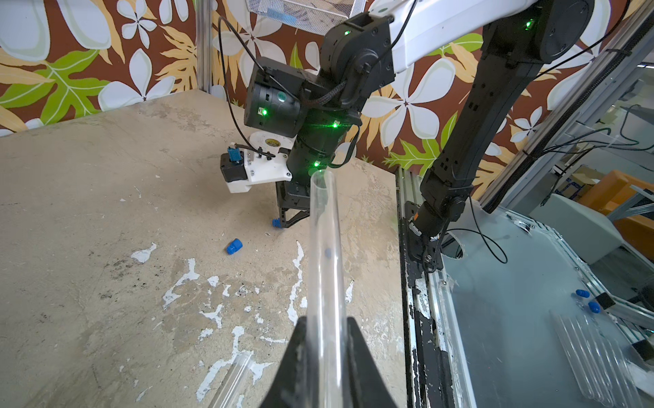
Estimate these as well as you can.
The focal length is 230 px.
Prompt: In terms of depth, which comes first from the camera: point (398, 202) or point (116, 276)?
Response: Point (116, 276).

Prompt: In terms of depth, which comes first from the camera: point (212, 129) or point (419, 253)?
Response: Point (419, 253).

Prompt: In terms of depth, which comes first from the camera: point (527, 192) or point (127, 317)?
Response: Point (127, 317).

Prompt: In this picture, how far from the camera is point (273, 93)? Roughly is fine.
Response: Approximately 239 mm.

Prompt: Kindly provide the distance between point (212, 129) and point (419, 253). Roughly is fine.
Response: Approximately 568 mm.

